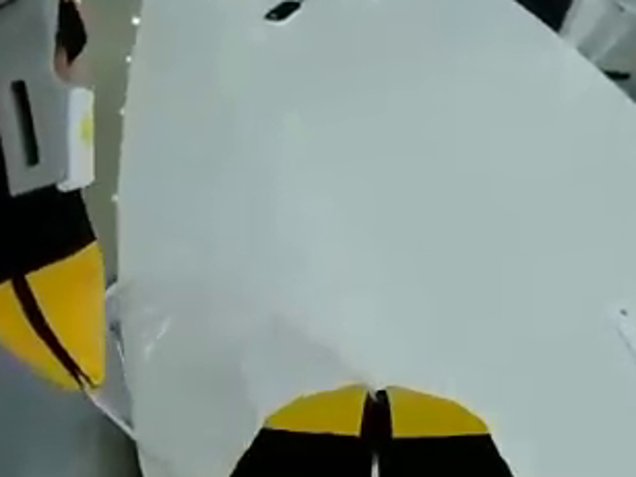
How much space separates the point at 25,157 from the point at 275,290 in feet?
1.188

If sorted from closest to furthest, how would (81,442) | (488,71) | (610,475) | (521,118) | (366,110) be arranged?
(81,442) → (610,475) → (366,110) → (521,118) → (488,71)

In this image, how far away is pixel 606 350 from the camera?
0.447 meters

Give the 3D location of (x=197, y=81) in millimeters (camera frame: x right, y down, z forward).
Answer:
(-202, -248, 659)

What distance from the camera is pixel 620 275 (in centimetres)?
52.5

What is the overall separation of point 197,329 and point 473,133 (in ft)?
1.740

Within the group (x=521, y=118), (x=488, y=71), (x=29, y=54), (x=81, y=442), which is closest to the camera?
(x=29, y=54)

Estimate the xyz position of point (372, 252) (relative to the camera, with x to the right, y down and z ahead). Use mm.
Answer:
(63, 17, 502)

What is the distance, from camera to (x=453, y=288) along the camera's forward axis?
485 millimetres

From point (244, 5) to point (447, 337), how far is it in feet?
2.645

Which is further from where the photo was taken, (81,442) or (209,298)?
(209,298)

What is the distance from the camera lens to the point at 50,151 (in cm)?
10.4

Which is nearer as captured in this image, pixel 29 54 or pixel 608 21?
pixel 29 54

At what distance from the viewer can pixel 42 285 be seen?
115 millimetres

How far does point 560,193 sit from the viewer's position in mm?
618

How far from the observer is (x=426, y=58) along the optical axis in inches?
32.01

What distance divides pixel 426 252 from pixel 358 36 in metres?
0.542

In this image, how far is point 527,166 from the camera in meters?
0.646

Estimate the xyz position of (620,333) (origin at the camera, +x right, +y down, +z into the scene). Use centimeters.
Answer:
(38.7, 14.0, 46.4)

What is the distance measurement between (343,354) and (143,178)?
12.76 inches

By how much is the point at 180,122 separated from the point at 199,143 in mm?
54

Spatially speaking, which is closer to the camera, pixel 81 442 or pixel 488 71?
pixel 81 442

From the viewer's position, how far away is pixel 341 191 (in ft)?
1.823
